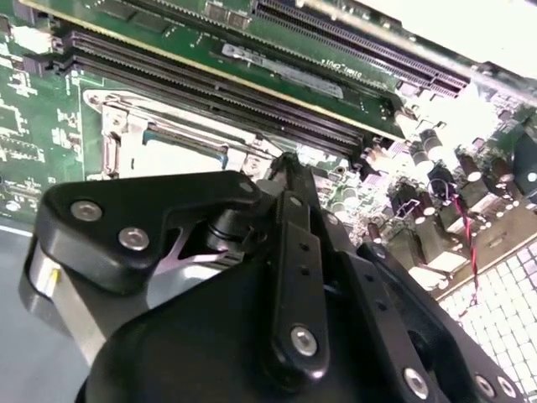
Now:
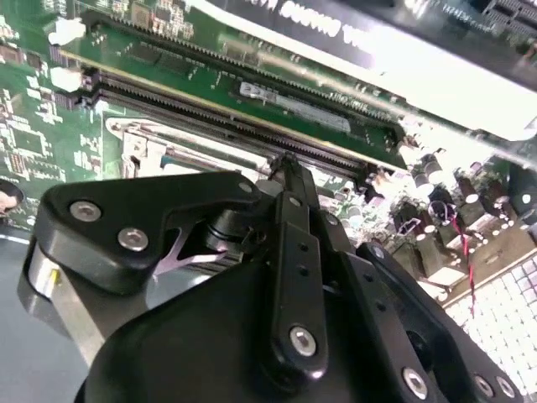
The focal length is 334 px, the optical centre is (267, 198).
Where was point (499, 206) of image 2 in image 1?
[503, 187]
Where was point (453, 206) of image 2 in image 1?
[454, 185]
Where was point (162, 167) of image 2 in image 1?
[144, 144]
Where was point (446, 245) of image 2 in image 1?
[447, 229]
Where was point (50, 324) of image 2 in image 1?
on the gripper
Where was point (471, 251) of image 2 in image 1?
[473, 235]
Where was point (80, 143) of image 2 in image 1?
[57, 118]
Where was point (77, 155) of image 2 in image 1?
[55, 133]
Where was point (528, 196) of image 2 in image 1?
[534, 175]
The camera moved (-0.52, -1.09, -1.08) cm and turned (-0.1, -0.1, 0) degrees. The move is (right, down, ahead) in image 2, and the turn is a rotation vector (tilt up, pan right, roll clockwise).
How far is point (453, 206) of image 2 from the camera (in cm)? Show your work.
Match in image 1: (454, 185)
Lens distortion: small
Corrected for the turn = (454, 185) rotated by (0.1, 0.1, 0) degrees = (455, 184)
Shift in y = 184 - 206 = -22 px
Pixels from centre = 184 - 198 = -14 px
Depth = (focal length · move down - pixels from centre · move ahead) / shift = (334 · (-1.09) - (-14) · (-1.08)) / (-22) = (-364.06 - 15.12) / (-22) = -379.18 / (-22) = 17.2 cm
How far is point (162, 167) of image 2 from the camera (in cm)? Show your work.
Match in image 1: (144, 144)
Lens distortion: small
Corrected for the turn = (144, 144) rotated by (0.1, 0.1, 0) degrees = (145, 143)
Shift in y = 143 - 167 = -24 px
Pixels from centre = 143 - 198 = -55 px
Depth = (focal length · move down - pixels from centre · move ahead) / shift = (334 · (-1.09) - (-55) · (-1.08)) / (-24) = (-364.06 - 59.4) / (-24) = -423.46 / (-24) = 17.6 cm
